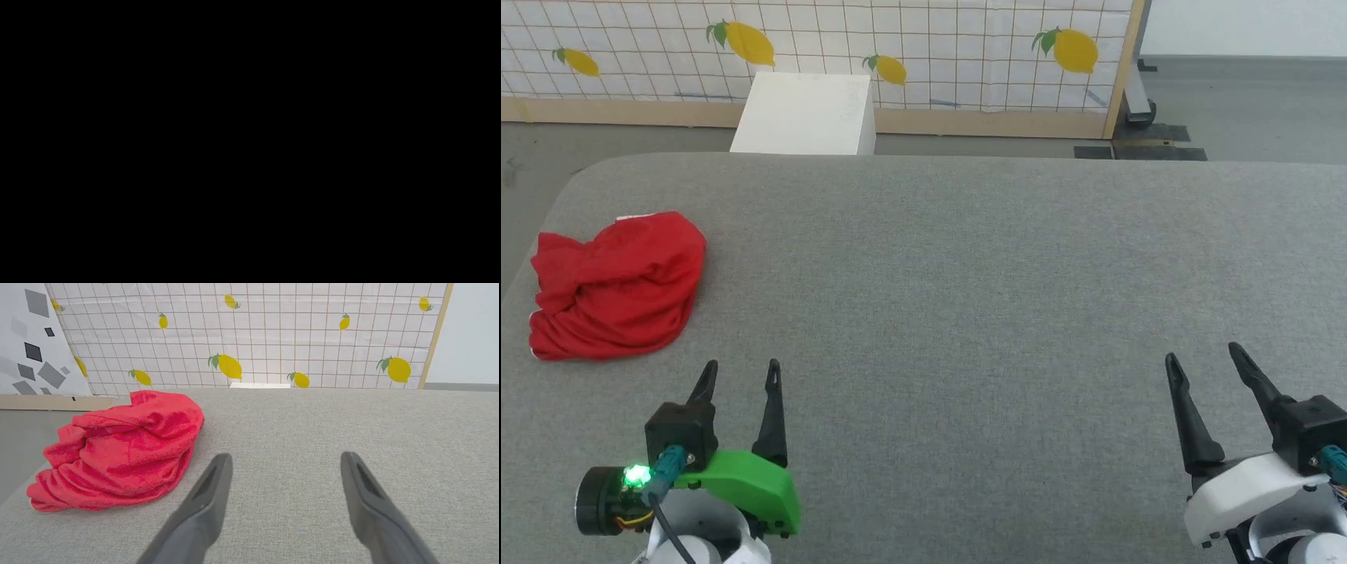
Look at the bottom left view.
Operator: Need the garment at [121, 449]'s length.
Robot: ~7.6 in.
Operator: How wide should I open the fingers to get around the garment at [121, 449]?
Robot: ~4.2 in.
